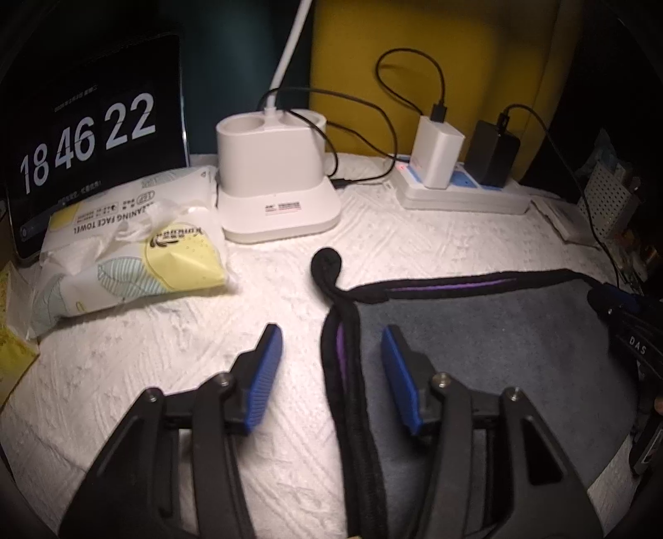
How far back from the lens is the point at [296, 484]? Tell me briefly.
Answer: About 85 millimeters from the camera.
Which has the lower depth value, the point at [419, 447] or the point at [162, 285]? Tell me briefly.
Answer: The point at [419, 447], it seems.
How much distance separates the camera from the point at [530, 380]? Tell me briefly.
Answer: 113 millimeters from the camera.
